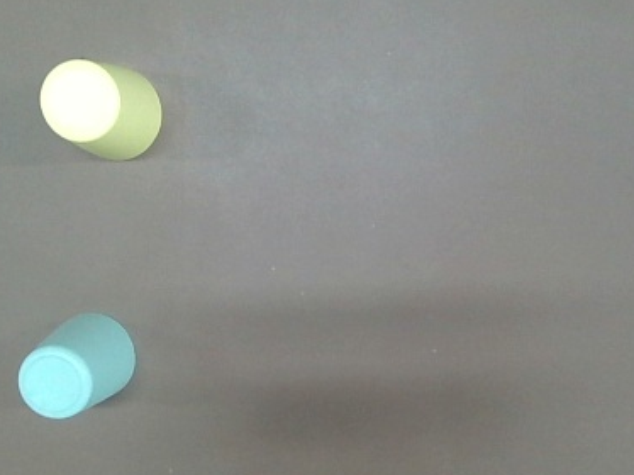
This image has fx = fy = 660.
Question: Compared with point column 375, row 173, is point column 46, row 112 closer to the camera?
Answer: Yep

Question: Depth of point column 511, row 107 from the viewer in millimeters?
Answer: ~544 millimetres

Question: Report the depth value at point column 305, row 207. In millimeters, please.
Answer: ~553 millimetres

Question: how far away is point column 482, row 187 from the camera in this shot
In millimeters, please.
Answer: ~549 millimetres

